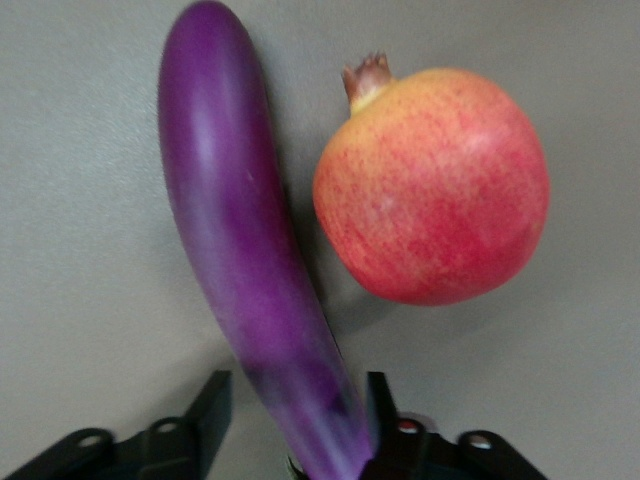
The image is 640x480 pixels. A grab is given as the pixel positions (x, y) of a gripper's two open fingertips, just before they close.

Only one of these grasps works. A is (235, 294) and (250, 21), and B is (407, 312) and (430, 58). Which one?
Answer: B

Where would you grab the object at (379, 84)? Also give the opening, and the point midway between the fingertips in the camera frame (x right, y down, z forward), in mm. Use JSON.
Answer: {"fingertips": [[392, 315], [440, 56]], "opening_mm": 90, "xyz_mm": [32, -18, 134]}

